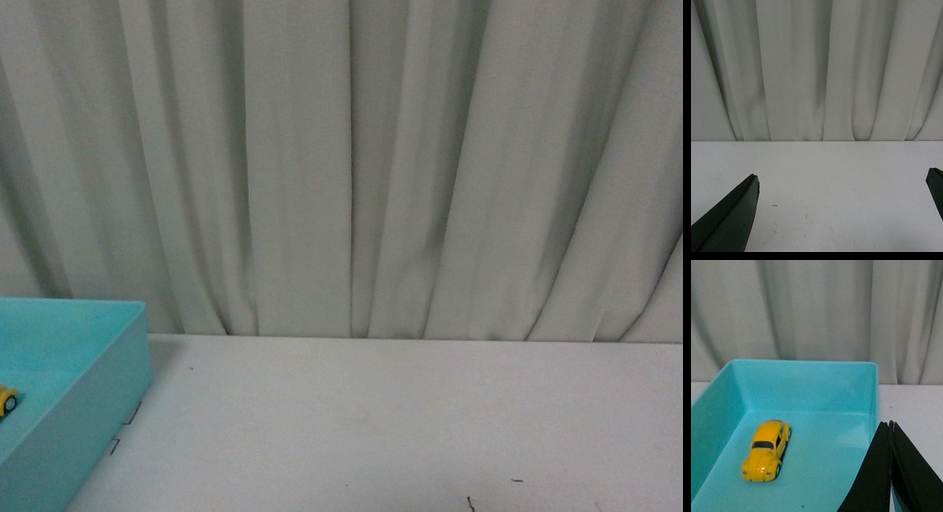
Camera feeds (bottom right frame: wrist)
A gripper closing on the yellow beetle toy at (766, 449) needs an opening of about 0.044 m.
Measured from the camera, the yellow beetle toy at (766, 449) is 0.378 m away.
